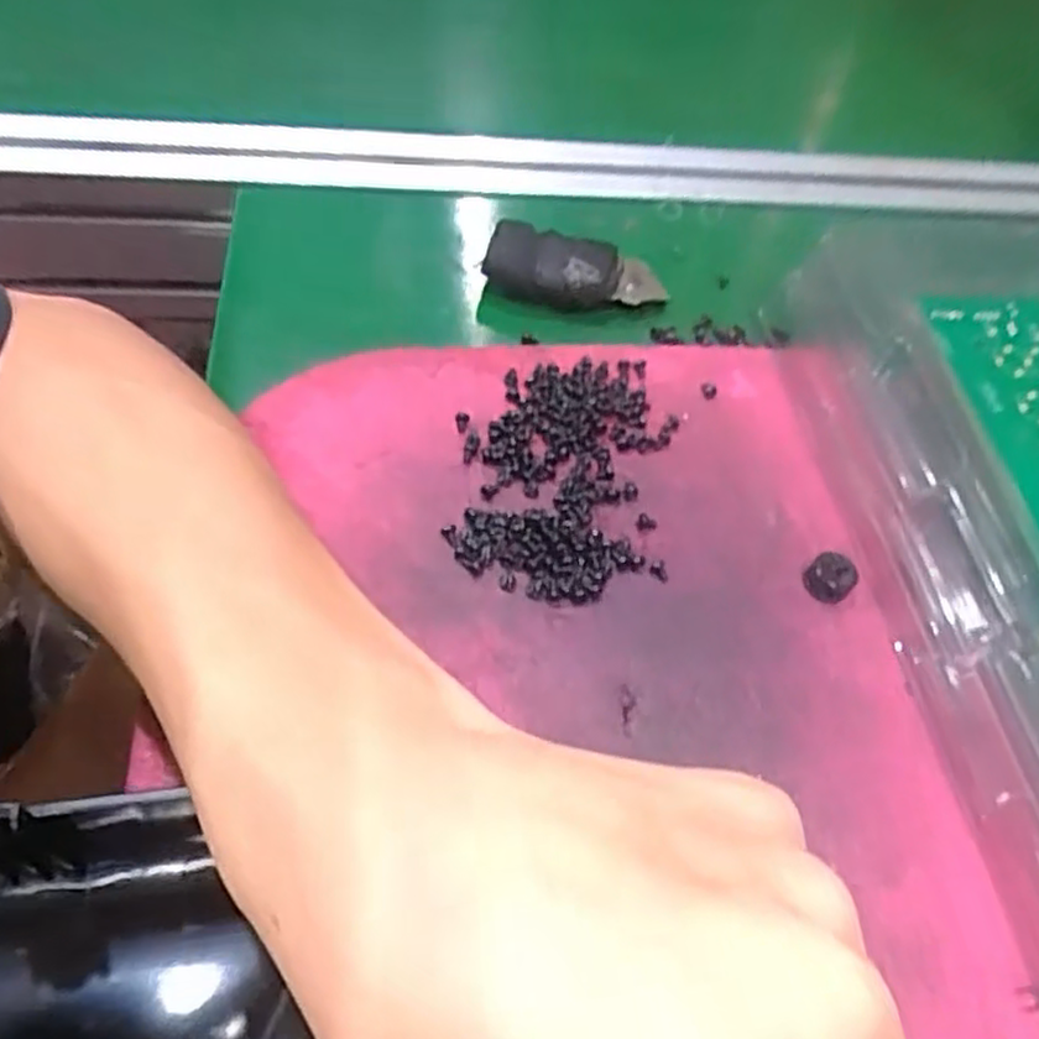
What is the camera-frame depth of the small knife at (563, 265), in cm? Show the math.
Opposite edges: (486, 253), (667, 298)
Actual span across the line of sight ≈ 7.4 cm
Span in the image = sqrt((667 - 486)^2 + (298 - 253)^2) = 187 px
Focal length ≈ 850 px
Distance from the camera = focal length * actual span / span in the image = 850 * 7.4 / 187 = 33.6 cm
